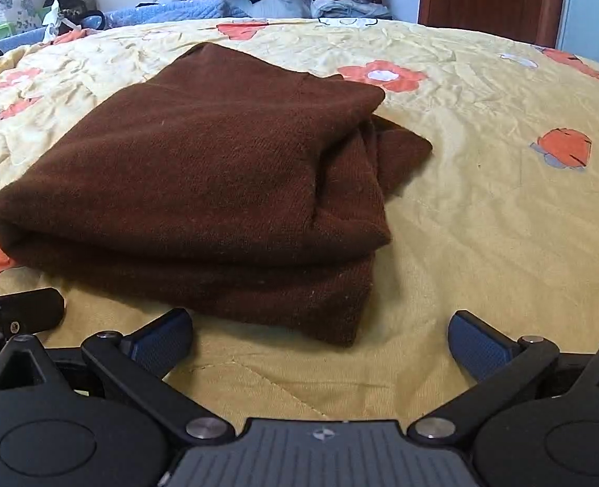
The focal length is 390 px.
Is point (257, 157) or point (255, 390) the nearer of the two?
point (255, 390)

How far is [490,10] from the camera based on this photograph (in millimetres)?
2009

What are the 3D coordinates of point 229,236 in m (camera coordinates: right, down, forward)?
(-0.026, -0.002, 0.143)

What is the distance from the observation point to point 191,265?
15.0 centimetres

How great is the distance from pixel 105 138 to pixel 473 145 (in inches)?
9.56

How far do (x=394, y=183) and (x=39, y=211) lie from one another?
0.628 feet

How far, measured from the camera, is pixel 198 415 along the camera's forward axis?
2.49 inches

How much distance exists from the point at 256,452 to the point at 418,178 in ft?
0.668

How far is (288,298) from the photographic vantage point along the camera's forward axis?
141 millimetres

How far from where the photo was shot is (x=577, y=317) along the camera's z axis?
14.3 centimetres

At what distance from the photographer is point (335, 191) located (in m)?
0.168

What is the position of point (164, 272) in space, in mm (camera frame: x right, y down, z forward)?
(-55, 12, 151)

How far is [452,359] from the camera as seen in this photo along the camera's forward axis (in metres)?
0.135

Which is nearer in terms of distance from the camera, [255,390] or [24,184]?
[255,390]

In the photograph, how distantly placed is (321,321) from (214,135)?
10.0cm

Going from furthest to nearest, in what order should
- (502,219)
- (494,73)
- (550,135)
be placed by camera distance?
(494,73) > (550,135) > (502,219)

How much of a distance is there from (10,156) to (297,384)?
1.067 feet

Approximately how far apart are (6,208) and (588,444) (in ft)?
0.762

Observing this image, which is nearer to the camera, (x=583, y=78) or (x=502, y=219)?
(x=502, y=219)

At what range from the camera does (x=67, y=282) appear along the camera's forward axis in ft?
0.554

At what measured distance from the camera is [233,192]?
0.155 metres

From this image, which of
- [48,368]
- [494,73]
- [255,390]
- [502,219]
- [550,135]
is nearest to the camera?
[48,368]

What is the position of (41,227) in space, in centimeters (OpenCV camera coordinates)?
(-12.4, -0.6, 15.8)
